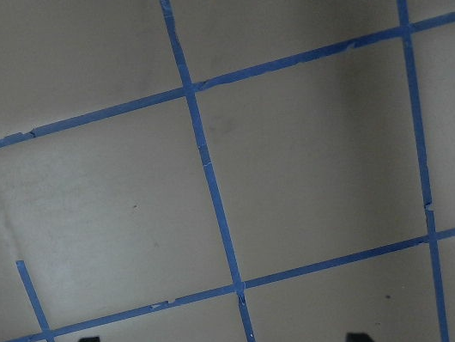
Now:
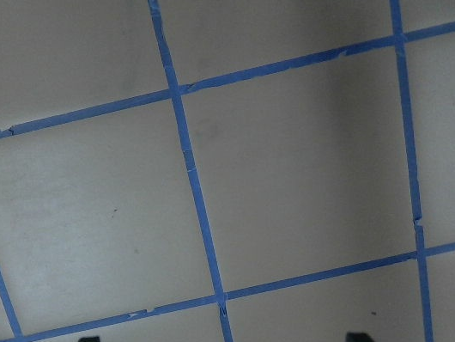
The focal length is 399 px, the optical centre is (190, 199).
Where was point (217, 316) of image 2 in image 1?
[236, 305]
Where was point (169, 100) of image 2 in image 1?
[183, 98]
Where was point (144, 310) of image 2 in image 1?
[166, 301]
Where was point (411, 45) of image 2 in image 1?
[418, 35]
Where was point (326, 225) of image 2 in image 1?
[339, 213]
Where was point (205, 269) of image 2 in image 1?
[223, 260]
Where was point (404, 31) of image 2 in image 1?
[411, 22]
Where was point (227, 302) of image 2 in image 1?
[245, 290]
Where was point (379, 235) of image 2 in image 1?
[391, 221]
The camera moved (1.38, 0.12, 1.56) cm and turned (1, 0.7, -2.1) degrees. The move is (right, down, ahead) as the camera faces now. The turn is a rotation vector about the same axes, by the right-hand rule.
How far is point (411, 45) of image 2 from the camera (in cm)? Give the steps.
Match in image 1: (418, 35)
Lens distortion: small
With the camera's turn undone = (418, 35) rotated by (-1, -0.7, 2.1) degrees = (416, 52)
Shift in y = 52 - 45 = 7 px, too small to triangulate
Estimated depth ≈ 41.4 cm
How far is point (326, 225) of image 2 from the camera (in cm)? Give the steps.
Match in image 1: (339, 213)
Lens distortion: small
With the camera's turn undone = (339, 213) rotated by (-1, -0.7, 2.1) degrees = (333, 225)
Shift in x = 333 - 326 = 7 px, too small to triangulate
Estimated depth ≈ 45.5 cm
